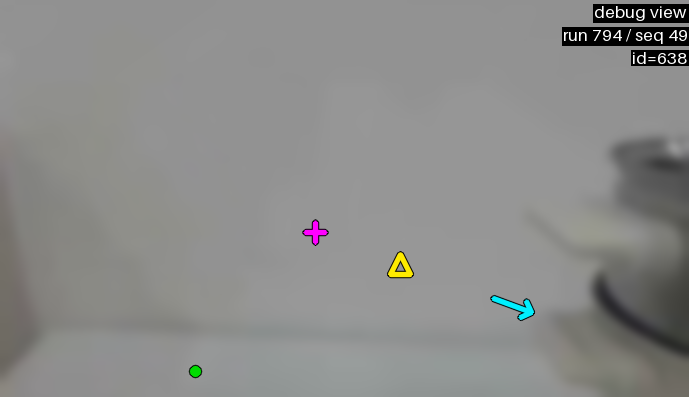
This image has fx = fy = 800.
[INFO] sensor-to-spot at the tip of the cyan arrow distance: 76 centimeters
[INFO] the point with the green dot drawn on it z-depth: 67 centimeters
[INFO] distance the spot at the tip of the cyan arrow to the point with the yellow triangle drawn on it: 13 centimeters
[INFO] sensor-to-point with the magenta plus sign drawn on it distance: 75 centimeters
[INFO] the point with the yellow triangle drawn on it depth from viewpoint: 75 centimeters
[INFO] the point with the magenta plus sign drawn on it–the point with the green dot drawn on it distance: 17 centimeters
